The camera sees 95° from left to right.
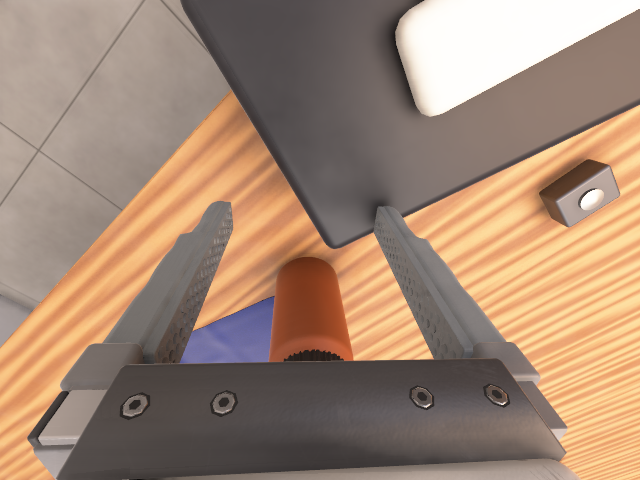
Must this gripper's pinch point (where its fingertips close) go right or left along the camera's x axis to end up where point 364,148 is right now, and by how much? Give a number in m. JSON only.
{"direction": "right", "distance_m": 0.032}

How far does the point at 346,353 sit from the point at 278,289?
0.093 metres

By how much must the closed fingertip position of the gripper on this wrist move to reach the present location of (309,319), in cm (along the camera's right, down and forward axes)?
(0.0, 7.3, 5.6)

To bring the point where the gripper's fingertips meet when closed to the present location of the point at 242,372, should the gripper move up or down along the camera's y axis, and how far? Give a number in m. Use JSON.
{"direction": "down", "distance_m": 0.039}

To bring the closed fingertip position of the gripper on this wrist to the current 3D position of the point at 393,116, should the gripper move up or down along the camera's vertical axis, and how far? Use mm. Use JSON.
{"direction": "up", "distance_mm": 49}

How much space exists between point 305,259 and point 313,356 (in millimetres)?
113

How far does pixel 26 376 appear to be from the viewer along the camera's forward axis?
36.3 cm

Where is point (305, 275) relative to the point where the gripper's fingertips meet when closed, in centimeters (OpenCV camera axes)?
(-0.5, 4.6, 10.5)

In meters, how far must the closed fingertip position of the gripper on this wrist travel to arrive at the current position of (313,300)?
0.098

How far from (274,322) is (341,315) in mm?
56

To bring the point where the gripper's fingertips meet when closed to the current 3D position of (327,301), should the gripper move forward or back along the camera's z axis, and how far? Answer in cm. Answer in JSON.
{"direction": "forward", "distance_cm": 8.0}

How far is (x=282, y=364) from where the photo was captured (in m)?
0.061

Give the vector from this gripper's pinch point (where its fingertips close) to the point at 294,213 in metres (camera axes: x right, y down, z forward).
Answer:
(-0.016, -0.012, 0.112)

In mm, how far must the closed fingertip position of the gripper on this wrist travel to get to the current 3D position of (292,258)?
142

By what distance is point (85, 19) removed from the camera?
770mm

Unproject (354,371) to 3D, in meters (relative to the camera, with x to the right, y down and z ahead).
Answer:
(0.007, 0.027, 0.060)

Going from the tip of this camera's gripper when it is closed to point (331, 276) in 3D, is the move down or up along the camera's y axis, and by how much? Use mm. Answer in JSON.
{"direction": "down", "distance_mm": 49}

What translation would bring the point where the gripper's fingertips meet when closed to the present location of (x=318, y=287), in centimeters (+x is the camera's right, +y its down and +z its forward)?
(0.7, 5.5, 9.2)

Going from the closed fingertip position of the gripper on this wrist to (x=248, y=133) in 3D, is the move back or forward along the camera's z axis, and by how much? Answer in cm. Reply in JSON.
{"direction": "forward", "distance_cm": 7.4}

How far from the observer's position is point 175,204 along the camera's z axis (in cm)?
26.7
